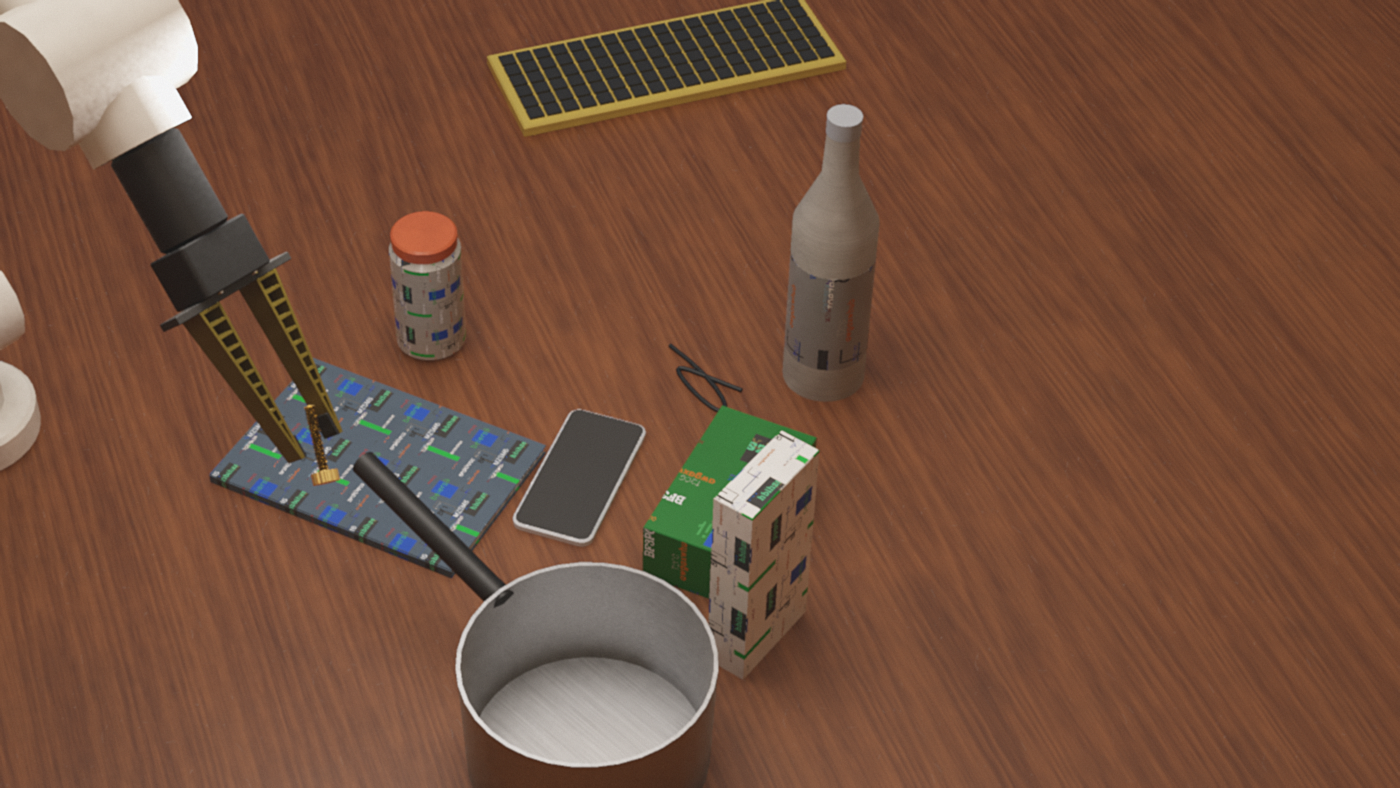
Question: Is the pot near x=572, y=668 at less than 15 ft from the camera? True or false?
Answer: true

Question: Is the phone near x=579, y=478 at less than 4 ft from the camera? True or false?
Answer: false

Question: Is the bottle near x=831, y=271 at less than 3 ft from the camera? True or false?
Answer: false

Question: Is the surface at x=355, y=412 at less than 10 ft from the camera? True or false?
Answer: true

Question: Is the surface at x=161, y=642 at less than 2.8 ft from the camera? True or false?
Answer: false

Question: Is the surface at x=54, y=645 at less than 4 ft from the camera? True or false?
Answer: false

